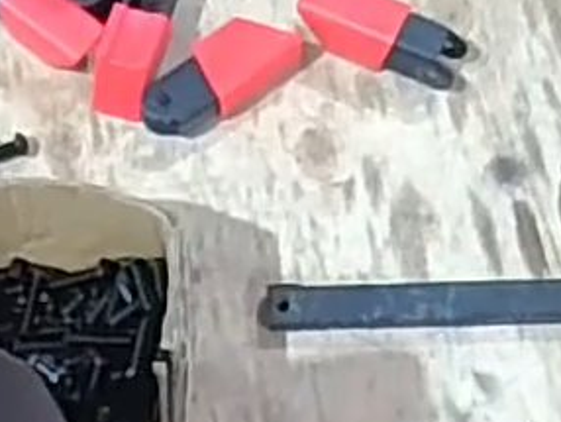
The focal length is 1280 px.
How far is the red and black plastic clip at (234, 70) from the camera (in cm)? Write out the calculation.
Endpoints: (151, 131), (285, 29)
True span ≈ 8.6 cm
Span in the image = √((285 - 151)² + (131 - 29)²) = 168 px
Distance from the camera = focal length · true span / span in the image = 1280 · 8.6 / 168 = 65.5 cm
